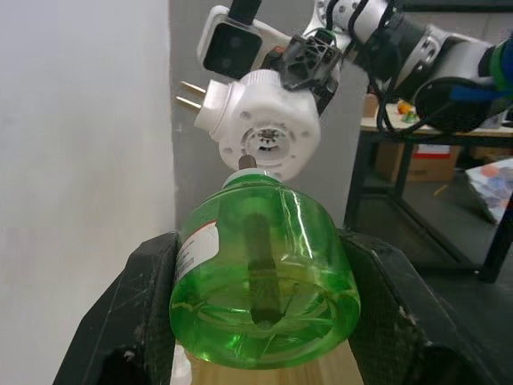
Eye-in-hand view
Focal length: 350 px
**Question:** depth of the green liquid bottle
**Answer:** 7.1 centimeters

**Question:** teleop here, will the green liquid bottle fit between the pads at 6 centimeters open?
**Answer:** yes

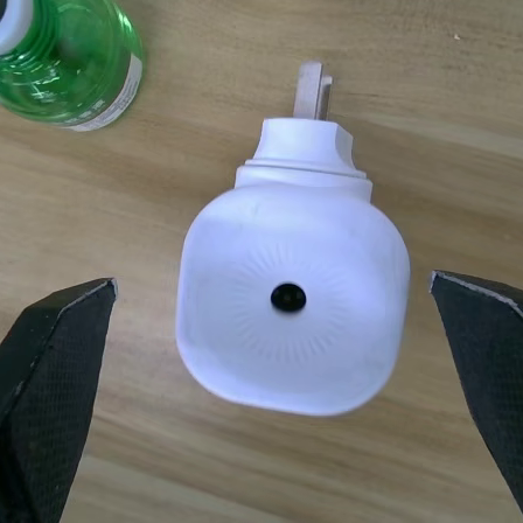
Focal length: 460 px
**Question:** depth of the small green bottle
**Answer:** 11.6 centimeters

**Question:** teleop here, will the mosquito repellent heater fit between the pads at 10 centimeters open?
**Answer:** yes

